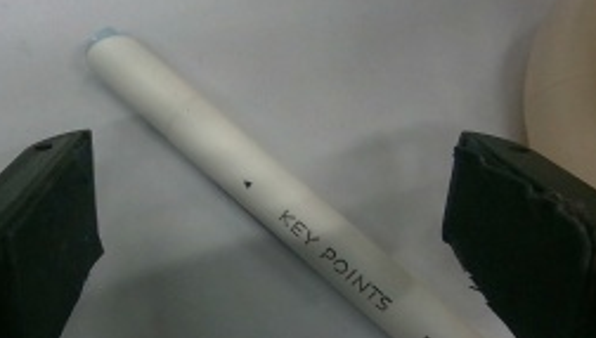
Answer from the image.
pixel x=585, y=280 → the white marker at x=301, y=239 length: 5.3 cm.
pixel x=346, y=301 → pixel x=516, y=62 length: 7.5 cm.
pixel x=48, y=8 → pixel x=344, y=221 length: 9.3 cm.
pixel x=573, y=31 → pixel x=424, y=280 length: 6.1 cm.
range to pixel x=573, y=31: 11.3 cm.
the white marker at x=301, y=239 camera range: 11.0 cm.
